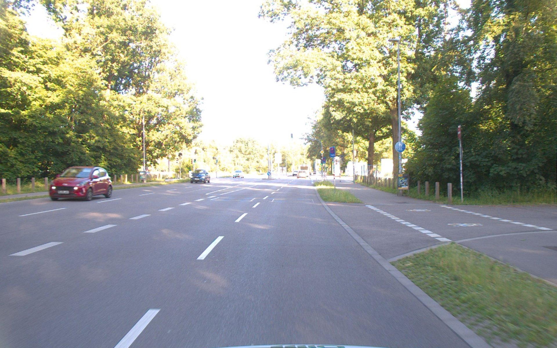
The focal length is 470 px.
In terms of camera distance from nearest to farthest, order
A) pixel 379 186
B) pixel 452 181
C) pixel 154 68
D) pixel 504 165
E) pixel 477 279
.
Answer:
pixel 477 279 < pixel 504 165 < pixel 452 181 < pixel 379 186 < pixel 154 68

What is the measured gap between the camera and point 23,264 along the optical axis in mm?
7389

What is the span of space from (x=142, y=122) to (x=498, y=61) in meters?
45.7

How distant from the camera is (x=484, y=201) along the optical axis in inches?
813

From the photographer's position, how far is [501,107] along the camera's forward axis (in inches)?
822

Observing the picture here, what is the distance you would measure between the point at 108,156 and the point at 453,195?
35127mm

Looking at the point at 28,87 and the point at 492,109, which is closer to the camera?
the point at 492,109

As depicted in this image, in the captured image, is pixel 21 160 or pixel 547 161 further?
pixel 21 160

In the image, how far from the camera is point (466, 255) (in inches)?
331

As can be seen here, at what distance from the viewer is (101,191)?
72.7 ft

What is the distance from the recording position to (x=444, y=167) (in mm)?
22749

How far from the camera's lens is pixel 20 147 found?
108ft

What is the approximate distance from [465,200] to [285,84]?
75.0ft

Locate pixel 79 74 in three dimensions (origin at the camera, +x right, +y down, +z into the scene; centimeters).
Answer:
(-1732, -788, 3994)

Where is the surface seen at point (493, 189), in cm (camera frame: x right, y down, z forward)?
(962, 80, 2141)

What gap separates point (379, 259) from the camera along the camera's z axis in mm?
8399

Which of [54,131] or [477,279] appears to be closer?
[477,279]

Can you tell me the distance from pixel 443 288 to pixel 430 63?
61.4 ft

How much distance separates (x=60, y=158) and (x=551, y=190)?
36.5 meters

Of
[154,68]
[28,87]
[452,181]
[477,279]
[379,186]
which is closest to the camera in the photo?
[477,279]

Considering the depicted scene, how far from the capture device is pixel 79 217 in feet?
47.0

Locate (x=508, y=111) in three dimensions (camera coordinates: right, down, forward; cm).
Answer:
(910, -229, 1892)

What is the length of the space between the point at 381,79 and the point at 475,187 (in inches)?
977
